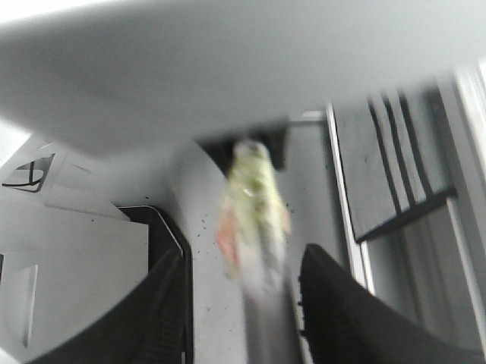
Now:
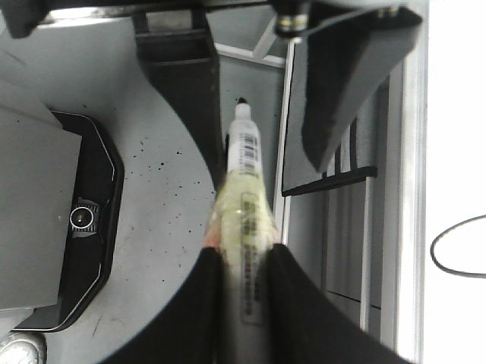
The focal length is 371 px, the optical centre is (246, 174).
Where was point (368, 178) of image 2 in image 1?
[449, 200]
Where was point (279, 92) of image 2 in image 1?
[326, 145]
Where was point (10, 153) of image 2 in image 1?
[88, 252]
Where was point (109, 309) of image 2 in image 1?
out of view
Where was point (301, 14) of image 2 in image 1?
moved
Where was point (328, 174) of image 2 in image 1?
[402, 209]
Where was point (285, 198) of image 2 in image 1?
[360, 246]
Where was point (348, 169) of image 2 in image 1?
[424, 198]
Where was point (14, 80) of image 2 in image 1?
[83, 187]
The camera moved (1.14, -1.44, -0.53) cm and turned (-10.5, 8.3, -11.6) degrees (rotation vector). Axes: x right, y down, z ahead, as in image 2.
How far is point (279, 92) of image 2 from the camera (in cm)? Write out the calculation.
In image 1: (326, 145)
Lens distortion: small
Corrected for the turn = (326, 145) rotated by (10.5, -8.3, 11.6) degrees = (284, 88)
Parallax in x = 284 - 279 = 5 px, too small to triangulate
Depth ~ 117.3 cm
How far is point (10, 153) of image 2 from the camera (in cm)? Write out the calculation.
In image 1: (88, 252)
Lens distortion: small
Corrected for the turn = (88, 252) rotated by (10.5, -8.3, 11.6) degrees = (16, 146)
Parallax in y = 146 - 153 = -7 px, too small to triangulate
Depth ~ 63.2 cm
